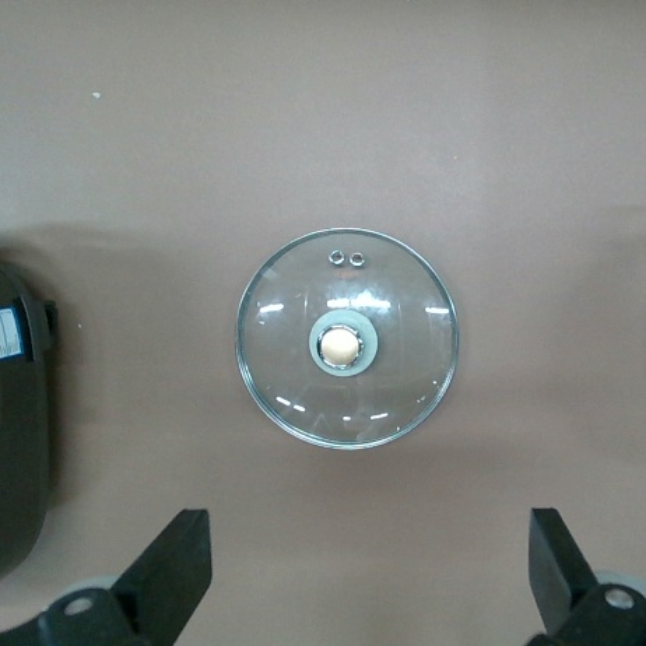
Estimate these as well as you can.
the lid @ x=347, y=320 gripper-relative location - Left by 2.0 inches / up by 0.9 inches / forward by 15.4 inches.
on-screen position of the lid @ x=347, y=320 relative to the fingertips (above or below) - Above.
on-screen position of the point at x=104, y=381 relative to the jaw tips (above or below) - Above.
